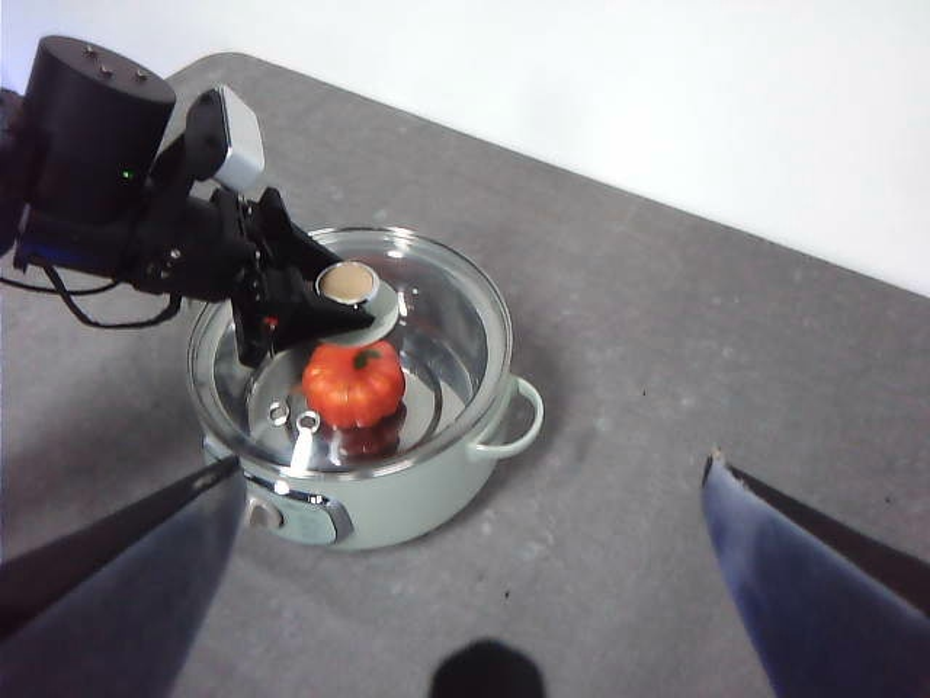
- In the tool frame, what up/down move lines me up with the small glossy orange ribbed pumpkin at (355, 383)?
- 5.4 in down.
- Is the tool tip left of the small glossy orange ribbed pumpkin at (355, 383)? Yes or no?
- No.
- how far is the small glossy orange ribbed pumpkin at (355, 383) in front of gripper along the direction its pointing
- Around 13.6 in.
